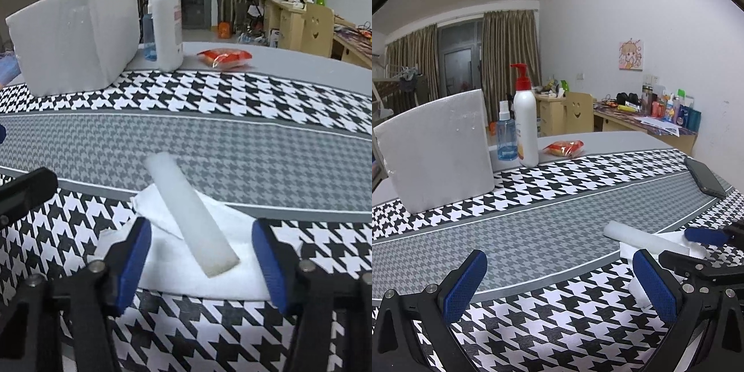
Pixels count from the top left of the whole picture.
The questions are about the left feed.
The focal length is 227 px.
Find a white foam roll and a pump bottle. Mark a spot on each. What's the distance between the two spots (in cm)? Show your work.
White foam roll: pixel (190, 215), depth ≈ 14.2 cm
Pump bottle: pixel (166, 19), depth ≈ 26.5 cm
Gap across the image ≈ 23.5 cm
Depth gap = 26.5 - 14.2 = 12.3 cm
Distance = sqrt(gap across the image^2 + depth gap^2) = sqrt(23.5^2 + 12.3^2) = 26.5 cm
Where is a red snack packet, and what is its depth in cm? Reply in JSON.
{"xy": [225, 57], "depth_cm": 30.8}
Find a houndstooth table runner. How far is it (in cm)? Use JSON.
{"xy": [238, 141], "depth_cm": 21.0}
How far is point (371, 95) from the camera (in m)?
0.30
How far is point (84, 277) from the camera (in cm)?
6.7
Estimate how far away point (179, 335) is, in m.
0.10
